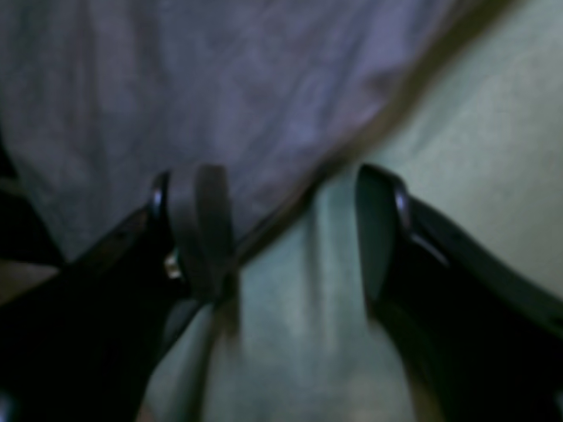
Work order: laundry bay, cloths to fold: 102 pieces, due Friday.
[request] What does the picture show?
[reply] It shows a close-up of two dark gripper fingers at a dark purplish-grey cloth next to a pale greenish surface.
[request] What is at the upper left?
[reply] It is a piece of dark purplish-grey fabric.
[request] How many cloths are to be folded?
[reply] The work order lists 102 pieces to fold.
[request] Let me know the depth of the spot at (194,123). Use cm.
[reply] approximately 16.5 centimetres
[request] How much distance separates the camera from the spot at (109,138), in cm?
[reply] approximately 18.9 centimetres
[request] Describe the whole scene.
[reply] A dark purplish-grey cloth fills the upper left, and a pale greenish, fabric-like surface covers the right and lower middle. Two dark gripper fingers reach in from the bottom, on either side of the centre. The view is close up, dim and rather blurry.
